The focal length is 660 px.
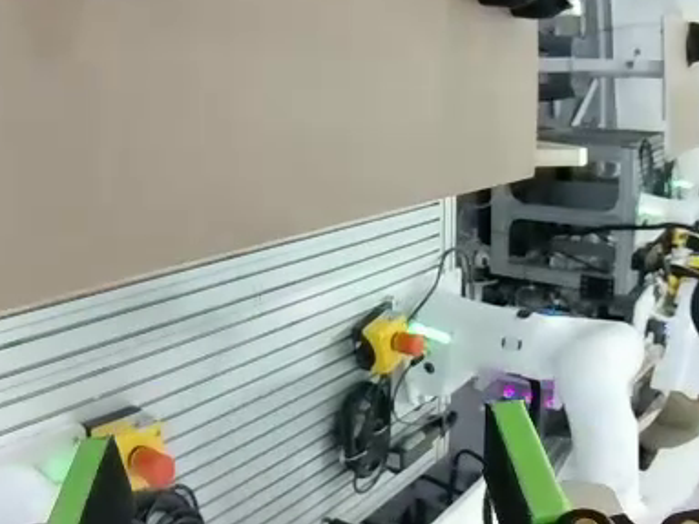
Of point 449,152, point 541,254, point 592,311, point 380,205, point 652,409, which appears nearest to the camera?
point 380,205

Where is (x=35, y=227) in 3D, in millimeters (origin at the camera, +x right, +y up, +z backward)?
(-241, 26, -473)

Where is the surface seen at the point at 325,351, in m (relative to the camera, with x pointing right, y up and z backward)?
(-0.036, -0.138, -1.019)

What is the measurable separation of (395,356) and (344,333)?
3.53 inches

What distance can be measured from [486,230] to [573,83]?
83.4 cm

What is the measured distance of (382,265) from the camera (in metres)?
1.103

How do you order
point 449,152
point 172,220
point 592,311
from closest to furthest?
point 172,220
point 449,152
point 592,311

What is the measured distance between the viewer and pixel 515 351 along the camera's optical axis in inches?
42.20

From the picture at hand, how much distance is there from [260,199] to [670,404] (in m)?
2.545

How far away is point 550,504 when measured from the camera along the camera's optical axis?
118 mm

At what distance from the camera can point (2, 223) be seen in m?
0.450

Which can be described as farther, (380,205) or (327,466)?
(327,466)

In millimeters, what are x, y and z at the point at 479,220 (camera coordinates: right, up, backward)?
(619, 197, -3123)

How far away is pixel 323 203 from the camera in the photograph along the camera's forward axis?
744 mm

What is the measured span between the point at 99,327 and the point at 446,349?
2.065ft

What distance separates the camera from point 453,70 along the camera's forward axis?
3.053 feet

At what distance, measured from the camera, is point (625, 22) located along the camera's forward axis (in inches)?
141.89

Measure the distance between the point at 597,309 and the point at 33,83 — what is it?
2.759 metres

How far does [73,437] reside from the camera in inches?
26.66

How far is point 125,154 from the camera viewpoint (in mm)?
526

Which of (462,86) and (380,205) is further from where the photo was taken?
(462,86)

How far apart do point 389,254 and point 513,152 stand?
288 mm

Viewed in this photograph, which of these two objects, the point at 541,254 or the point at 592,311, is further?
the point at 541,254
